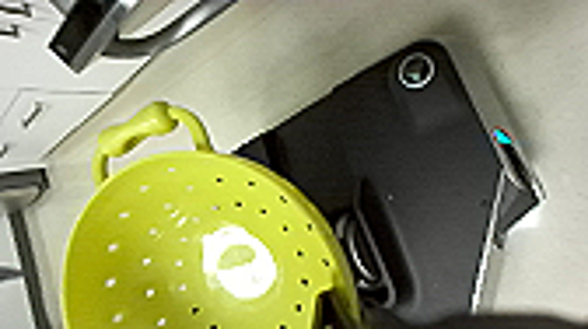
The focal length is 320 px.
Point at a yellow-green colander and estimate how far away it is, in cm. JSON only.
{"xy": [197, 257], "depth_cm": 17.9}
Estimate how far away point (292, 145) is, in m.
0.752
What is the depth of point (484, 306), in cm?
50.2
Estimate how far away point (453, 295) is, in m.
0.485
